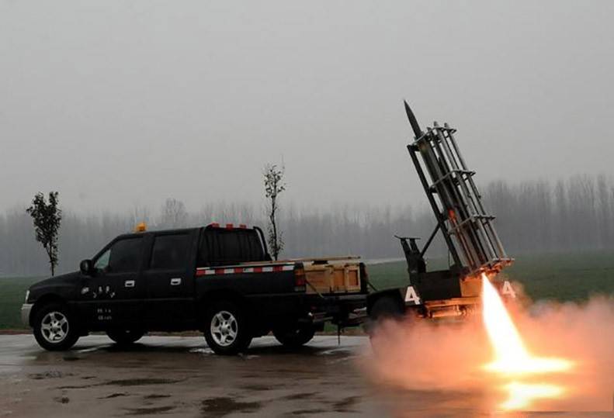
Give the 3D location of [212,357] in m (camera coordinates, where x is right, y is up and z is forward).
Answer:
(-1.53, -2.40, 12.84)

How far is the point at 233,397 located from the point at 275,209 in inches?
716

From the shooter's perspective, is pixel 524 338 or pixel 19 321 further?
pixel 19 321

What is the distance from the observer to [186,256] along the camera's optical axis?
1355 cm

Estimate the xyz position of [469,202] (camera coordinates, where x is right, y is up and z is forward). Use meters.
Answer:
(2.47, 0.11, 12.08)

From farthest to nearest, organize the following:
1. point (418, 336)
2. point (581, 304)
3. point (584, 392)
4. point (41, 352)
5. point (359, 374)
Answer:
point (581, 304), point (41, 352), point (418, 336), point (359, 374), point (584, 392)

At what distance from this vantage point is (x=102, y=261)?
1433cm

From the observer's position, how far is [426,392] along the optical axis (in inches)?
343

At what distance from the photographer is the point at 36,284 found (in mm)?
15047

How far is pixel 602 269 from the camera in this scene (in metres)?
60.9

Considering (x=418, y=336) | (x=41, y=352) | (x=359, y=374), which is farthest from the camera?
(x=41, y=352)

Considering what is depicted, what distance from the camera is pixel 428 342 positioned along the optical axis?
12.2 meters

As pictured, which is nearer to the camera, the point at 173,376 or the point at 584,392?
the point at 584,392

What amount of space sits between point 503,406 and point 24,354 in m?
9.58

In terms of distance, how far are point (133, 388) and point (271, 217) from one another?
644 inches

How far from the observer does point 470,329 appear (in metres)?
12.6

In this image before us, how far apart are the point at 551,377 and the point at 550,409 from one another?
2045mm

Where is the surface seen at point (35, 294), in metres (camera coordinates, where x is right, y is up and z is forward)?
(-5.03, -1.58, 14.68)

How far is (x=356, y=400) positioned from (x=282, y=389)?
3.95 ft

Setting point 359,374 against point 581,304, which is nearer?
point 359,374

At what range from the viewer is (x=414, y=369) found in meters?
10.7

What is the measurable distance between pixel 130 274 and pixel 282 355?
3.10 m

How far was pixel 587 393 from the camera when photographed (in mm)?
8086
